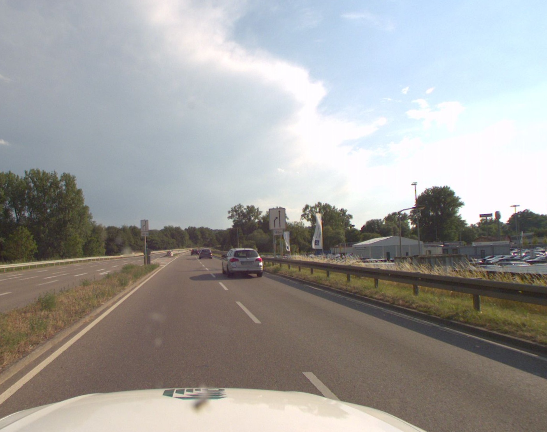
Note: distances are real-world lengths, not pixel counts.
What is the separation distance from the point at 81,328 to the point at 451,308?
745 cm

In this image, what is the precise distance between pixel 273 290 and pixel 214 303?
3.61m

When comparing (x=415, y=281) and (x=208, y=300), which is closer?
(x=415, y=281)

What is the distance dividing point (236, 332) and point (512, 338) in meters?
4.18

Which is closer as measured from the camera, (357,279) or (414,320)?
(414,320)

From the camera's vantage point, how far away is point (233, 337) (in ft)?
20.5

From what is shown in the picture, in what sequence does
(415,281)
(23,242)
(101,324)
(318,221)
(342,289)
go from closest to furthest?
(101,324) < (415,281) < (342,289) < (318,221) < (23,242)

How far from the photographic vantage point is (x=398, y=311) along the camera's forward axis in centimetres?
935

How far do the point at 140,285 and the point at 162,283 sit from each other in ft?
3.60

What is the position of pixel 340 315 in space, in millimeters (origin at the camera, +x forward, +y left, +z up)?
(8712, -1381, -2174)

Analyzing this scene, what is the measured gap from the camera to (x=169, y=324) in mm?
7146

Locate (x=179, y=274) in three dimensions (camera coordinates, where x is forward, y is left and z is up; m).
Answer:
(20.71, 5.43, -3.31)

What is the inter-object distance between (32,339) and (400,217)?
22639 millimetres

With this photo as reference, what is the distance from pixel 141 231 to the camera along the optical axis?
27512mm

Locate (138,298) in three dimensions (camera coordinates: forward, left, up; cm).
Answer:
(1088, 418, -250)

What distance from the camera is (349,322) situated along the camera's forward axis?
7792 mm

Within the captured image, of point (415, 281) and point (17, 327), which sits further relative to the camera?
point (415, 281)

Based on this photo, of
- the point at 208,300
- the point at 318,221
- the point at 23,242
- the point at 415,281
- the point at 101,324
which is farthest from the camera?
the point at 23,242

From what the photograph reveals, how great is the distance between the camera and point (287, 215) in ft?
97.1

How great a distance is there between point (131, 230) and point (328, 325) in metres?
23.0

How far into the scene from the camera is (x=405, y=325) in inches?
306

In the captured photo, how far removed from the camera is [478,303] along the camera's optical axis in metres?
8.57

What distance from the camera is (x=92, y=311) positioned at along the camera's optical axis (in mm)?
7851
